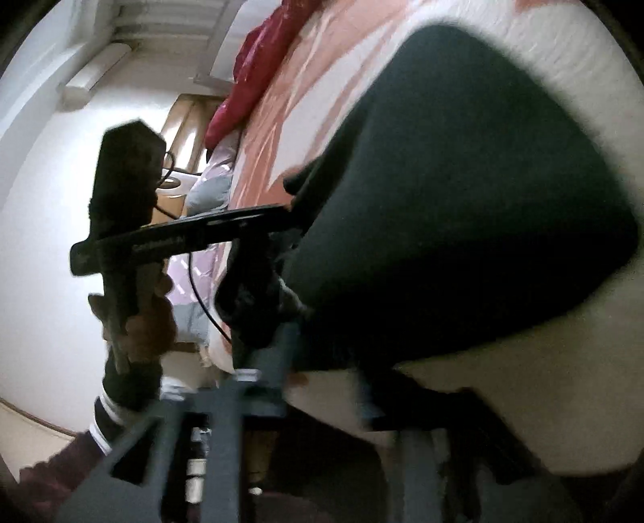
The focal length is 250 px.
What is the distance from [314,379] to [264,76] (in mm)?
1065

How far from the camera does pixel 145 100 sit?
49.78 inches

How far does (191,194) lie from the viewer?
1065 millimetres

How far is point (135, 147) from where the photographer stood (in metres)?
0.13

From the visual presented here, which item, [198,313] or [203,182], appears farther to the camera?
[203,182]

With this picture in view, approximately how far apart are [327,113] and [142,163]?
0.833 ft

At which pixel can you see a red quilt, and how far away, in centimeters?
(250, 71), 79.2 centimeters

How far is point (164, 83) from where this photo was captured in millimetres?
1339

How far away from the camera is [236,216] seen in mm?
162

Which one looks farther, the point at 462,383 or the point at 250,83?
the point at 250,83

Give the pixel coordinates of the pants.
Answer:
(462, 202)

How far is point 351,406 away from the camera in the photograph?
180mm

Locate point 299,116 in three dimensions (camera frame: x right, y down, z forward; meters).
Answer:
(-0.040, -0.274, 0.407)

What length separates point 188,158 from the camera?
4.292 feet

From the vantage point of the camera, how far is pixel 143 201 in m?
0.16

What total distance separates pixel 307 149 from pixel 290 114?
195 mm

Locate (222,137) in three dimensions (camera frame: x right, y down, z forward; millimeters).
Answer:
(-518, -666, 1130)

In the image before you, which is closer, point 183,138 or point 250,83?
point 250,83

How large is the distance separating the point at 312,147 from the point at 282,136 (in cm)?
19.3
